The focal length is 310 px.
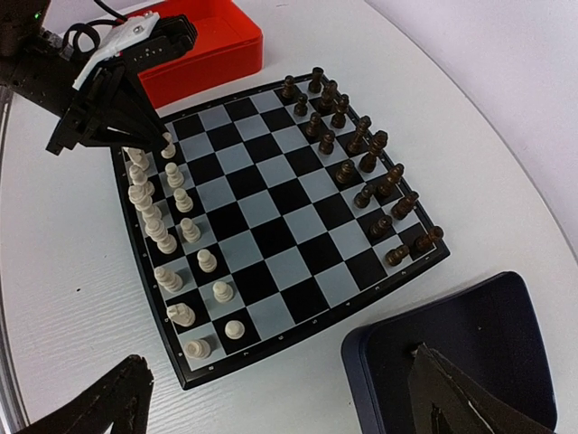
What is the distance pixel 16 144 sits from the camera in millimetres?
325

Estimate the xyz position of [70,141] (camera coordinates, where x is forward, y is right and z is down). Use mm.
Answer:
(201, -167, -60)

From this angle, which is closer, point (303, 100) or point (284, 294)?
point (284, 294)

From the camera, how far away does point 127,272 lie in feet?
0.887

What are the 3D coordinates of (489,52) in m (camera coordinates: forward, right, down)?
(0.369, 0.327, -0.260)

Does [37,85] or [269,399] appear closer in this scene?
[37,85]

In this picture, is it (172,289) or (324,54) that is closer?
(172,289)

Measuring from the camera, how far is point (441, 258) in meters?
0.286

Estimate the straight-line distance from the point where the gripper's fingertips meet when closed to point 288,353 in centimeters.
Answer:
17.2

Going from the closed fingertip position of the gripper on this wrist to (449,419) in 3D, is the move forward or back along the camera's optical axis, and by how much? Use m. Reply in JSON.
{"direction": "back", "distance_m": 0.027}

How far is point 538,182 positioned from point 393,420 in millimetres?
417

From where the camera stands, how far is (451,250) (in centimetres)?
30.5

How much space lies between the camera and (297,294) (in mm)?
260

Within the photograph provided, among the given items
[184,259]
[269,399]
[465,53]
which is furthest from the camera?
[465,53]

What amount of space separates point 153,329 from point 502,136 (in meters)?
0.560

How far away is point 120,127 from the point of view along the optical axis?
23.5 cm

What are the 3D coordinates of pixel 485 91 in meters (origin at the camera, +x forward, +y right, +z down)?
(0.411, 0.336, -0.208)

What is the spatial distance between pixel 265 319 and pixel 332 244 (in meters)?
0.091

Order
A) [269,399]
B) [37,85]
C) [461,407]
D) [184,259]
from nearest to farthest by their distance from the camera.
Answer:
[461,407] < [37,85] < [269,399] < [184,259]

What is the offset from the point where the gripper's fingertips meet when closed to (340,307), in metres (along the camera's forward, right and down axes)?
(0.165, 0.050, 0.026)

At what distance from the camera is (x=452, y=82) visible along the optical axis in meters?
0.430

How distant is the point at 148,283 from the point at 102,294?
5.7 centimetres

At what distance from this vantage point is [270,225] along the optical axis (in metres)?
0.285

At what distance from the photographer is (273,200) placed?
0.296 m

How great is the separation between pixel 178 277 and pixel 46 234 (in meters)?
0.181

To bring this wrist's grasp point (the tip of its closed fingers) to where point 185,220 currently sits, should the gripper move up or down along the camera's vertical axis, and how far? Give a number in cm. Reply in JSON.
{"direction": "up", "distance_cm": 5.0}

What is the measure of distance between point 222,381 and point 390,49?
0.528 metres
